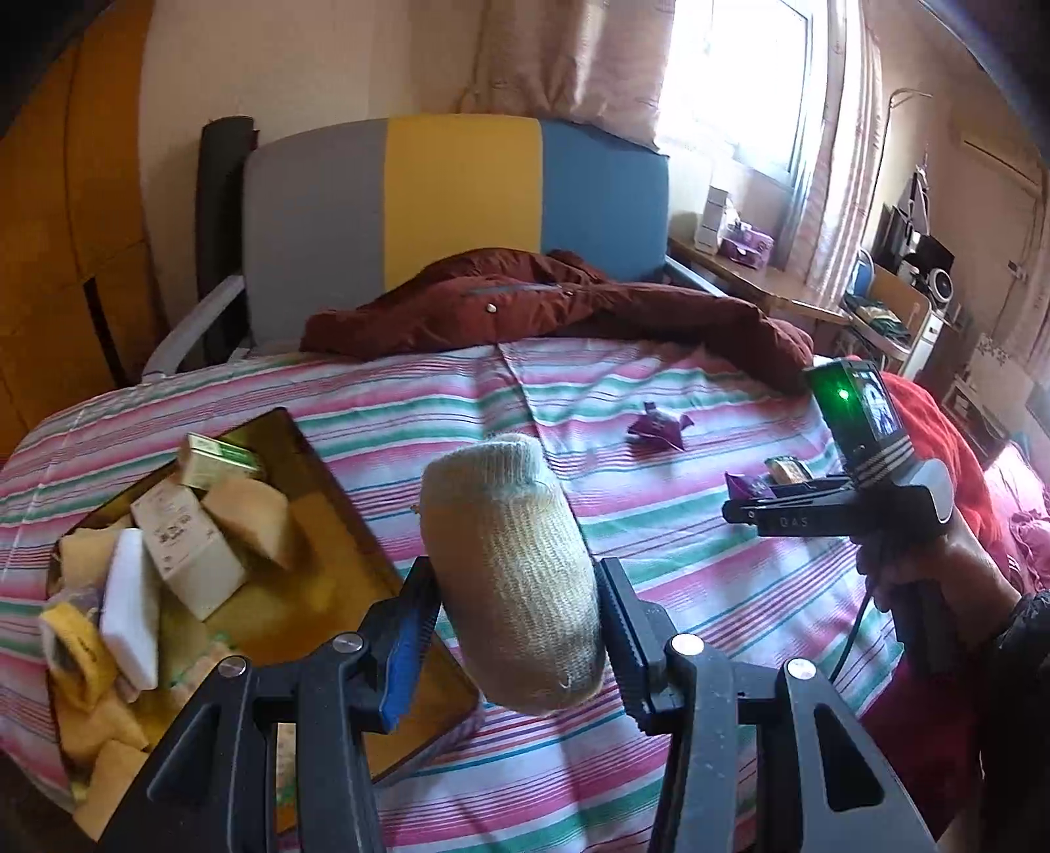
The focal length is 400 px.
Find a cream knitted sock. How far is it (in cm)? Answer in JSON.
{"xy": [501, 534], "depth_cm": 9.1}
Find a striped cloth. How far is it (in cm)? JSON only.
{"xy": [574, 780], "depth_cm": 16.3}
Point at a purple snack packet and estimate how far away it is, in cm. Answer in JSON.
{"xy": [654, 424], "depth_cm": 35.9}
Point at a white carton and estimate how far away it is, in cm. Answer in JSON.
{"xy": [195, 561], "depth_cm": 18.4}
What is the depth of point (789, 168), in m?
1.064
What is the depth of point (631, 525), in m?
0.293
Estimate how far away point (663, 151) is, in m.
0.827
